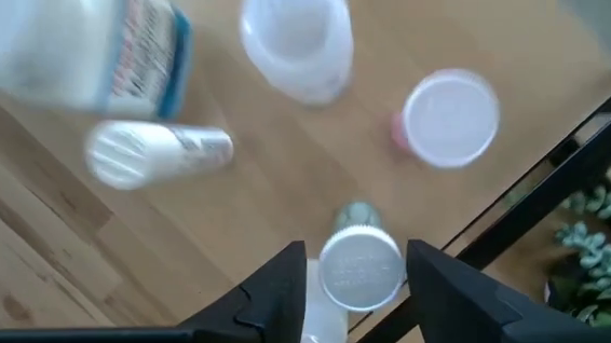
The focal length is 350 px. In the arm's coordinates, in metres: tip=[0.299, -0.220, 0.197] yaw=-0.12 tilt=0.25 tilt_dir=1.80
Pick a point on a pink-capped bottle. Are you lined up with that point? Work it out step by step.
Pink-capped bottle: pixel (450, 119)
Going straight down, the gripper lands at: (363, 253)
Error right in the image: about 0.023 m
Error up in the image: about 0.040 m
Image right, in the arm's axes = (cos(yaw), sin(yaw)) = (cos(-0.12), sin(-0.12)) = (0.993, -0.120)
Image up, in the arm's axes = (-sin(yaw), cos(yaw)) = (0.120, 0.993)
Move = error right * image right + error up * image up = 0.023 * (0.993, -0.120) + 0.040 * (0.120, 0.993) = (0.028, 0.037) m
Goal = tip + move = (0.299, -0.220) + (0.028, 0.037) = (0.327, -0.183) m
Distance to move = sqrt(0.028^2 + 0.037^2) = 0.046 m
Lined up (within 0.02 m)? 0.046 >= 0.02, so no
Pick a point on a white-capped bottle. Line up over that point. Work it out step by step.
White-capped bottle: pixel (361, 268)
Going straight down, the gripper lands at: (363, 253)
Error right in the image: about -0.001 m
Error up in the image: about -0.004 m
Image right, in the arm's axes = (cos(yaw), sin(yaw)) = (cos(-0.12), sin(-0.12)) = (0.993, -0.120)
Image up, in the arm's axes = (-sin(yaw), cos(yaw)) = (0.120, 0.993)
Move = error right * image right + error up * image up = -0.001 * (0.993, -0.120) + (-0.004) * (0.120, 0.993) = (-0.001, -0.004) m
Goal = tip + move = (0.299, -0.220) + (-0.001, -0.004) = (0.298, -0.224) m
Distance to move = sqrt((-0.001)^2 + (-0.004)^2) = 0.004 m
Lined up before moving (within 0.02 m)? 0.004 < 0.02, so yes
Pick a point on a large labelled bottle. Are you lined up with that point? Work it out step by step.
Large labelled bottle: pixel (79, 54)
Going straight down, the gripper lands at: (363, 253)
Error right in the image: about -0.080 m
Error up in the image: about 0.058 m
Image right, in the arm's axes = (cos(yaw), sin(yaw)) = (cos(-0.12), sin(-0.12)) = (0.993, -0.120)
Image up, in the arm's axes = (-sin(yaw), cos(yaw)) = (0.120, 0.993)
Move = error right * image right + error up * image up = -0.080 * (0.993, -0.120) + 0.058 * (0.120, 0.993) = (-0.072, 0.067) m
Goal = tip + move = (0.299, -0.220) + (-0.072, 0.067) = (0.227, -0.153) m
Distance to move = sqrt((-0.072)^2 + 0.067^2) = 0.098 m
Lined up (within 0.02 m)? 0.098 >= 0.02, so no
